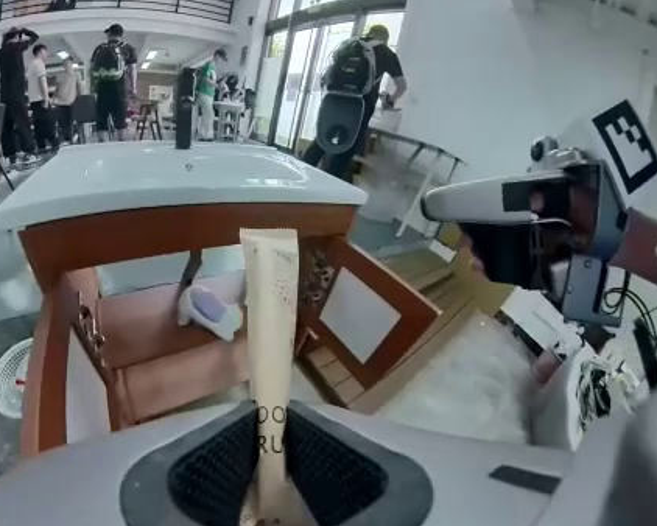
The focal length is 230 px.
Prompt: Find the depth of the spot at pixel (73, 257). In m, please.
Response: 0.181 m or so.

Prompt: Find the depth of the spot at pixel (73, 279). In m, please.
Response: 0.239 m or so.

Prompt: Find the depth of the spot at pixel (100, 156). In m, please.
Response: 0.318 m or so.

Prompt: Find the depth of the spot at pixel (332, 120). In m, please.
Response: 1.680 m or so.

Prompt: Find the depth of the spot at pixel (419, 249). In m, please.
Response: 2.180 m or so.

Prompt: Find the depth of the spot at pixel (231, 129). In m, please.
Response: 3.865 m or so.

